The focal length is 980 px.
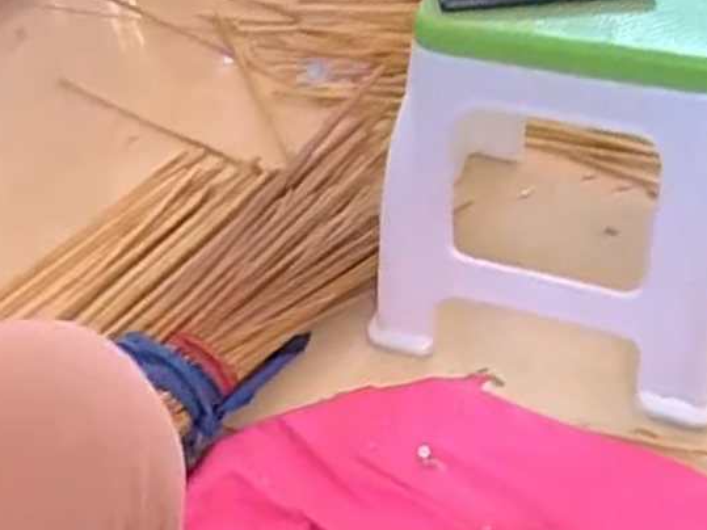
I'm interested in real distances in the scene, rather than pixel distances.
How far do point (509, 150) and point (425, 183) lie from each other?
33.7cm

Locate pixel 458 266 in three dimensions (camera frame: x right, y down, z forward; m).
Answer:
(0.092, 0.002, 0.865)

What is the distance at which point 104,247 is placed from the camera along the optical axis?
105.7cm

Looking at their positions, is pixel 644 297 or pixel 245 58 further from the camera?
pixel 245 58

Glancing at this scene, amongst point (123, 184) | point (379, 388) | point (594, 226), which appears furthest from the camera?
point (123, 184)

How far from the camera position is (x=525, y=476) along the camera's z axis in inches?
32.35

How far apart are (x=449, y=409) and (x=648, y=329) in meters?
0.186

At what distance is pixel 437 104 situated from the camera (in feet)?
2.519

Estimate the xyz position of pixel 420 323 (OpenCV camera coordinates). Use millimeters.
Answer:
(62, 54, 913)

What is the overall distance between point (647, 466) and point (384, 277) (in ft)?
0.911

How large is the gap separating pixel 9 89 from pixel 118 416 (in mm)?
1130

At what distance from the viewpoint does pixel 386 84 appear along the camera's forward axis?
3.828 feet

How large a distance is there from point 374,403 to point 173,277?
246mm

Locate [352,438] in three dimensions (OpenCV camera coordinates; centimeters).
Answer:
(-0.1, 15.0, 85.9)

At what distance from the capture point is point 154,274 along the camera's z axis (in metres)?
0.999

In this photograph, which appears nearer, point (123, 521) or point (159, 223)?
point (123, 521)

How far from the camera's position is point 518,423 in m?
0.860

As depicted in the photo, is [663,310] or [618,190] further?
[618,190]

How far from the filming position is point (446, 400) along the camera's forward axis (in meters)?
0.882

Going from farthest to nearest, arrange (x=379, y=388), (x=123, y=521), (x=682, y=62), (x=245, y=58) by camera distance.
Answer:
(x=245, y=58), (x=379, y=388), (x=682, y=62), (x=123, y=521)

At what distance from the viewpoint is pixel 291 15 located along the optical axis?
1.397 meters

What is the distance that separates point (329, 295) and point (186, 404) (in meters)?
0.183

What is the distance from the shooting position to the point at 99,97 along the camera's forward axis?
1294 mm
